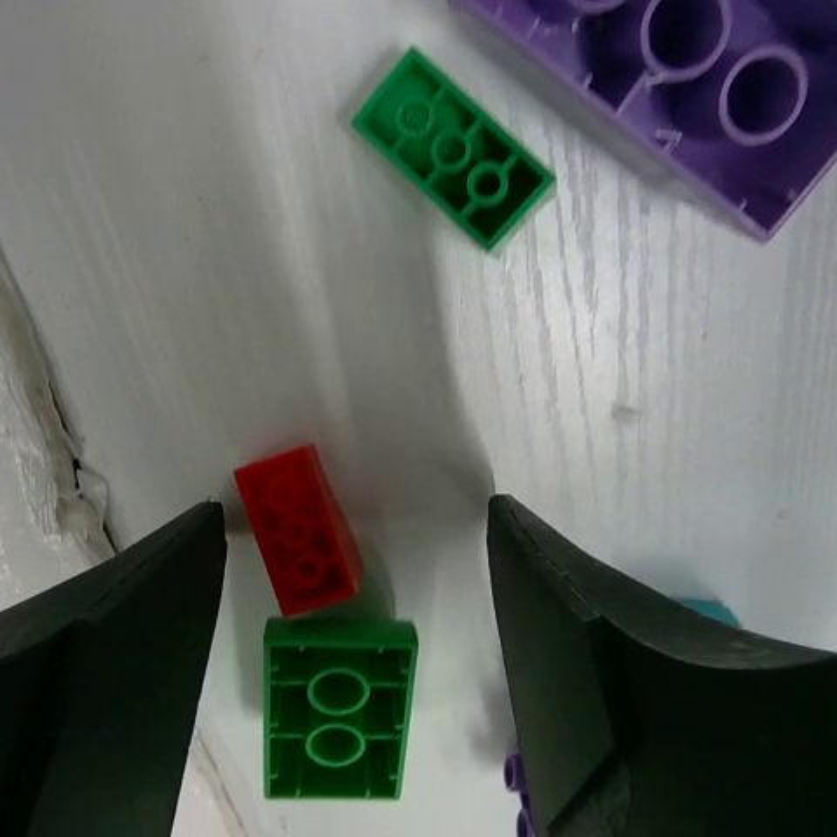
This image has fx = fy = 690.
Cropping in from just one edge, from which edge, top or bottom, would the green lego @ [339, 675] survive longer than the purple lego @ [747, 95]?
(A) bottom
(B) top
B
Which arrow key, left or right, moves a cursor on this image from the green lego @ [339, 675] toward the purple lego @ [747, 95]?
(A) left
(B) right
B
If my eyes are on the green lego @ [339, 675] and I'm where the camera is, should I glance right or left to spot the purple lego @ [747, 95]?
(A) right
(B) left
A
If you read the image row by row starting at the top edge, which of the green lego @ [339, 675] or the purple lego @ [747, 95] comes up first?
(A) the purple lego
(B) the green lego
A
